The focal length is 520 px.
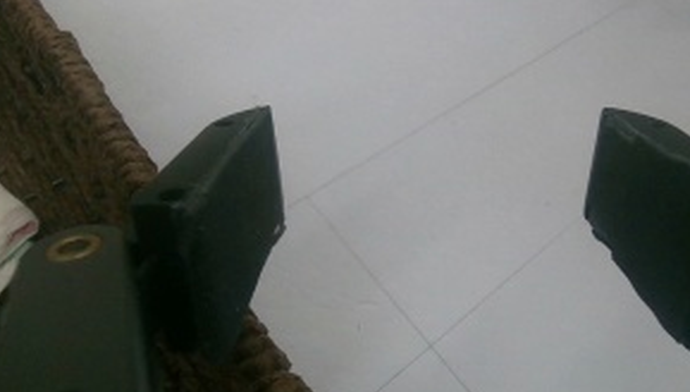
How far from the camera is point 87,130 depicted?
0.459 ft

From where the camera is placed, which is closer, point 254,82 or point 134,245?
point 134,245

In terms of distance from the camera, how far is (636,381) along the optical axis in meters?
0.215

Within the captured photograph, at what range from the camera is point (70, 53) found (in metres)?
0.144

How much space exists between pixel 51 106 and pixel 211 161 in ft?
0.433

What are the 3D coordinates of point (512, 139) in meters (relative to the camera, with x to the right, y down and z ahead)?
(0.093, -0.031, 0.281)

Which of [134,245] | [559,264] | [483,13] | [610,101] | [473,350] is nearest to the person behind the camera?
[134,245]

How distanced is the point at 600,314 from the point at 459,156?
10.5 cm

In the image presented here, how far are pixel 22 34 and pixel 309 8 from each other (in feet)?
0.642

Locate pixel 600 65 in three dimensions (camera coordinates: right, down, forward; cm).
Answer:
(16.4, -8.4, 31.7)

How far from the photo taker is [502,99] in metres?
0.297

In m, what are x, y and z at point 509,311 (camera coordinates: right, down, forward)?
(0.075, 0.053, 0.229)

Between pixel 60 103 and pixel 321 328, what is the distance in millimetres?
126

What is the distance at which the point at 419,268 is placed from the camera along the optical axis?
0.238 meters

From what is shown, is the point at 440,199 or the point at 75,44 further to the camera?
the point at 440,199

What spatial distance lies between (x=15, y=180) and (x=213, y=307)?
0.209 m

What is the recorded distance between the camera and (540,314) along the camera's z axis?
229 mm

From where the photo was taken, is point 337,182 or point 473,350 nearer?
point 473,350

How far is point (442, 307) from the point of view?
0.751 feet

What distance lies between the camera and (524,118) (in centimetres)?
28.9

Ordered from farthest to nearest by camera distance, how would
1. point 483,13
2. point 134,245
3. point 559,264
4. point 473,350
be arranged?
point 483,13
point 559,264
point 473,350
point 134,245

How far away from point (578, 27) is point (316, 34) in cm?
17.7

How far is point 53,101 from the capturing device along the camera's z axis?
0.180m
